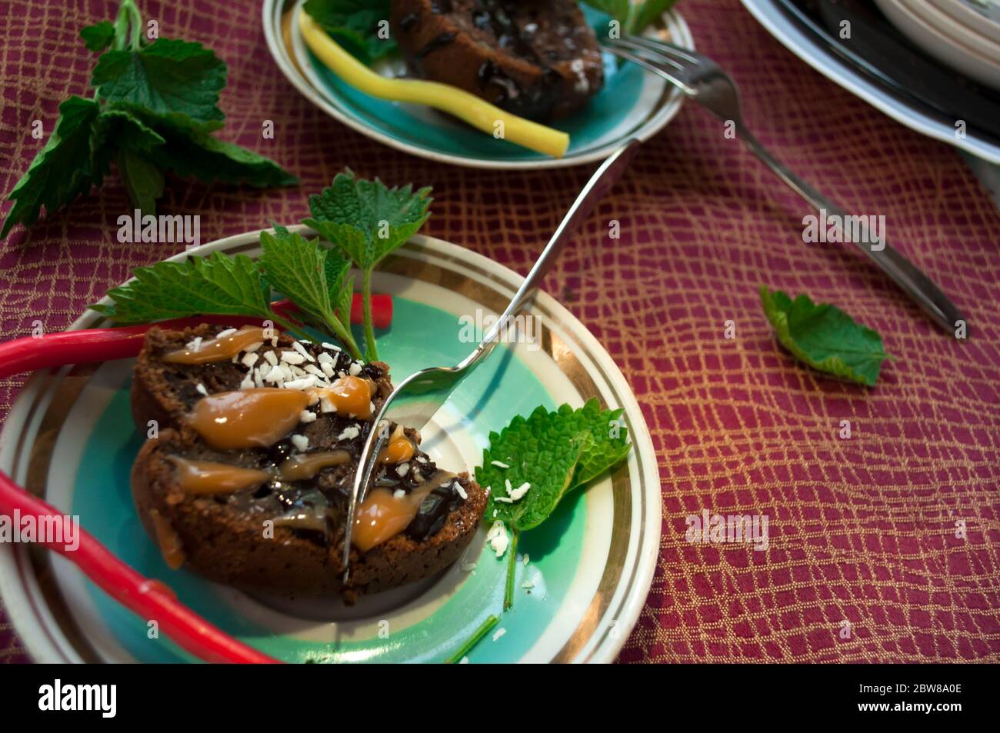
The object referred to as the chocolate cake slice at 285,468 is roughly 3.6 inches long.
The estimated width of the mint leaf at 367,226 is 1.4 inches.
